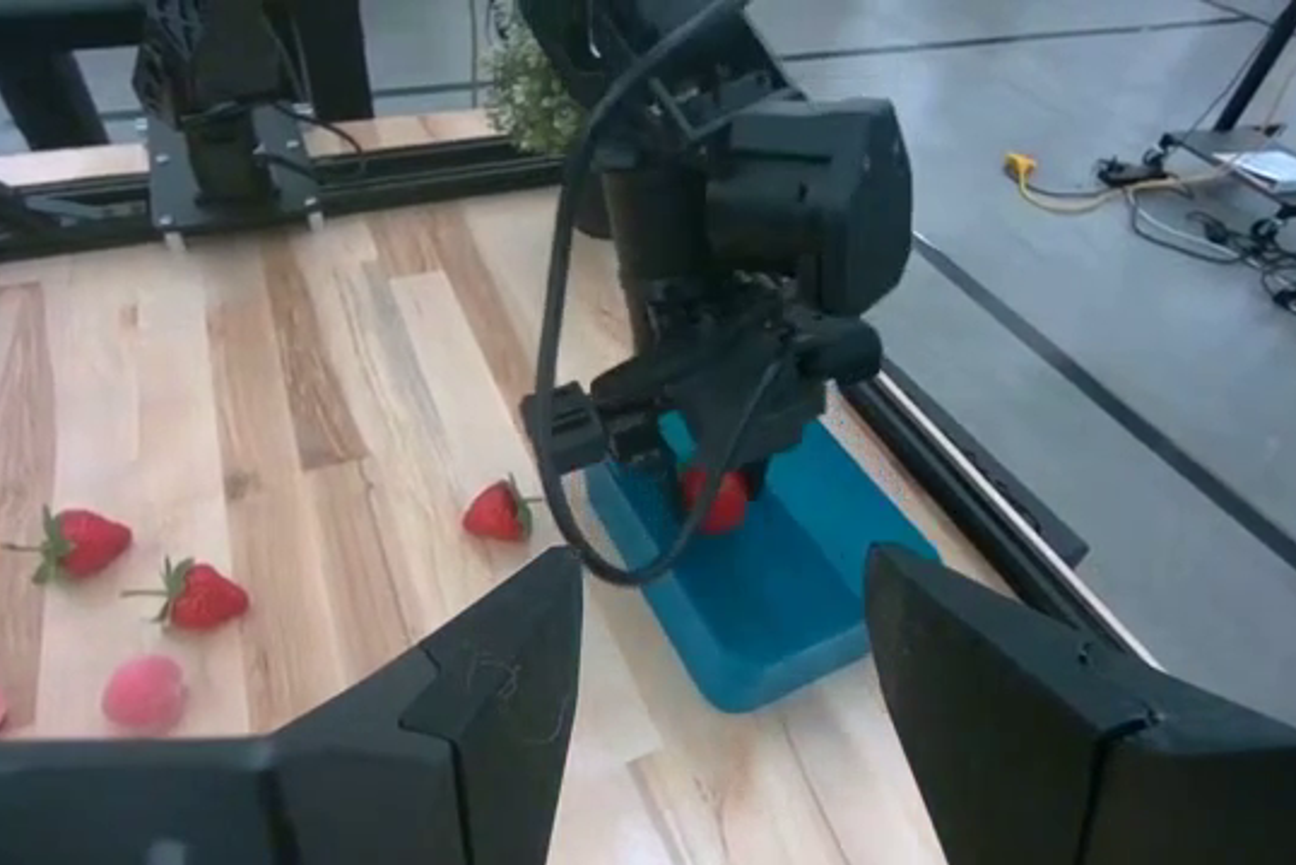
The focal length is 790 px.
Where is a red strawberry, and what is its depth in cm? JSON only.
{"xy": [83, 543], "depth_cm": 39.5}
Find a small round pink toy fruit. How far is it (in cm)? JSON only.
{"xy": [143, 697], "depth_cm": 34.3}
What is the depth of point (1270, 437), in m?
1.869
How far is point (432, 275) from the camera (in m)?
0.619
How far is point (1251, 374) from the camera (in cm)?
203.7
